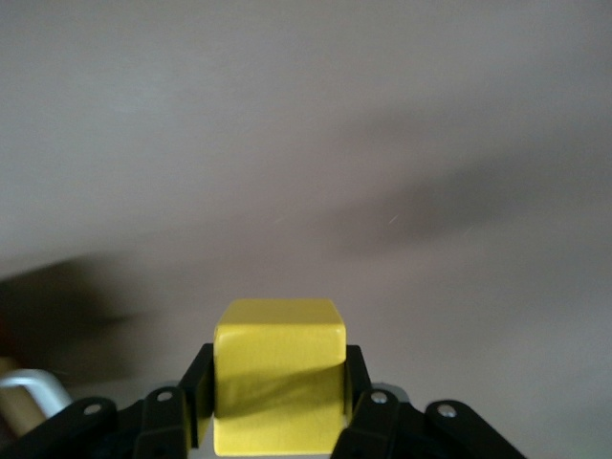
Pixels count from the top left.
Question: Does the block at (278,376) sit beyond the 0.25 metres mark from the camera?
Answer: No

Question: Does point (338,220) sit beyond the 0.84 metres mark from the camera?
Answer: No

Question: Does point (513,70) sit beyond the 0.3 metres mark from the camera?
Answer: Yes

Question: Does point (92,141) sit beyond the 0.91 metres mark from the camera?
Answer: No

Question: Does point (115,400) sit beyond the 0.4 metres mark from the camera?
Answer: Yes

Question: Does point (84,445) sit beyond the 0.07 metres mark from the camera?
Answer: Yes

